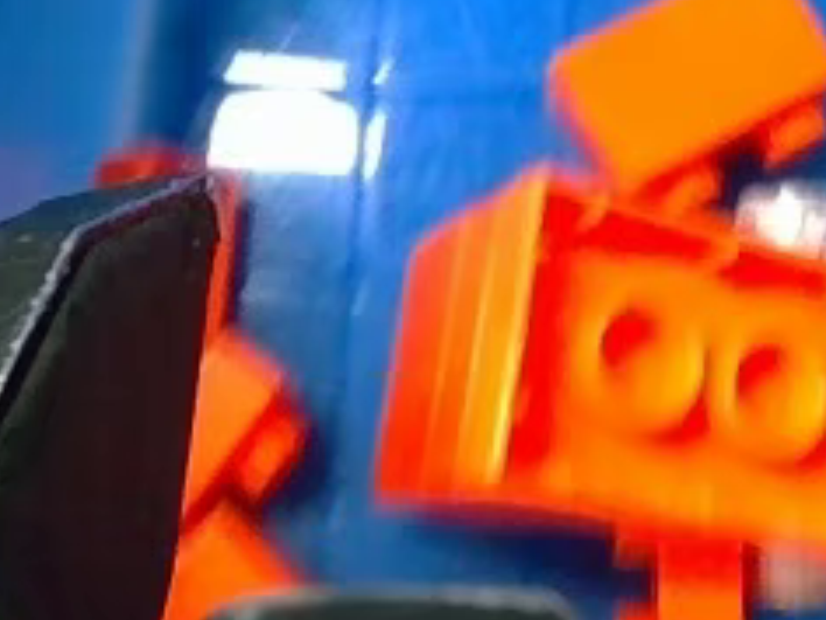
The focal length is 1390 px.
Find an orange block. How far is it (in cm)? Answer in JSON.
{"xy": [722, 71], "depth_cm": 15.5}
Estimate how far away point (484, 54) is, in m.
0.168
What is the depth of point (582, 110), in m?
0.153
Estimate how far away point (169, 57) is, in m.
0.164
